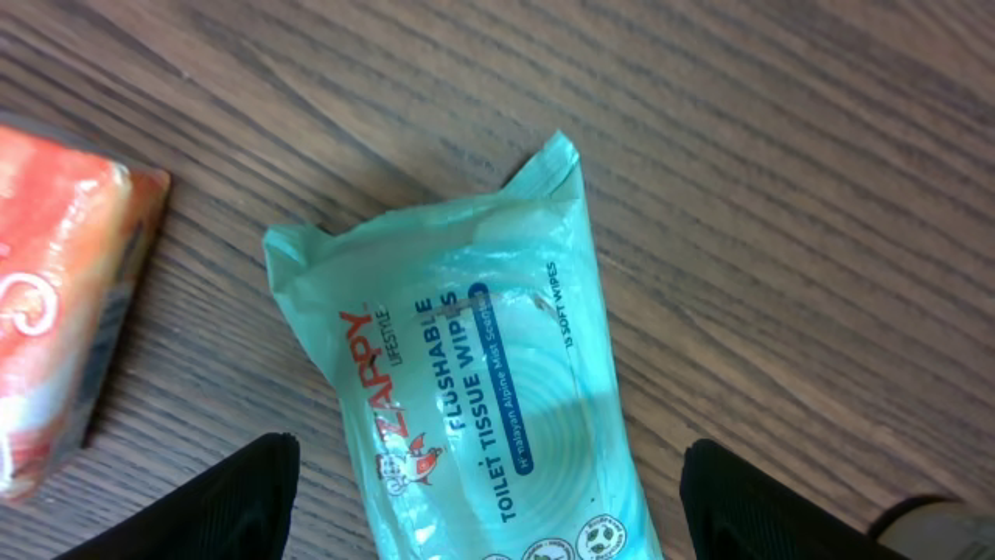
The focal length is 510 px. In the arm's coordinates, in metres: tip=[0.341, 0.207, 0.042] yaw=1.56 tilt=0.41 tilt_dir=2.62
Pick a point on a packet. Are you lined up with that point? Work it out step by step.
Packet: pixel (440, 302)
Going straight down, the gripper lands at: (471, 418)
Offset right in the image ≈ -0.006 m
Offset up in the image ≈ 0.028 m
Image right, in the arm's axes = (cos(yaw), sin(yaw)) = (cos(1.56), sin(1.56)) = (0.011, 1.000)
Image up, in the arm's axes = (-sin(yaw), cos(yaw)) = (-1.000, 0.011)
Move = offset right · image right + offset up · image up = -0.006 · (0.011, 1.000) + 0.028 · (-1.000, 0.011) = (-0.028, -0.006) m
New position = tip + move = (0.341, 0.207) + (-0.028, -0.006) = (0.313, 0.201) m
Distance to move = √((-0.028)² + (-0.006)²) = 0.029 m
Lined up (within 0.02 m)? 0.029 ≥ 0.02, so no
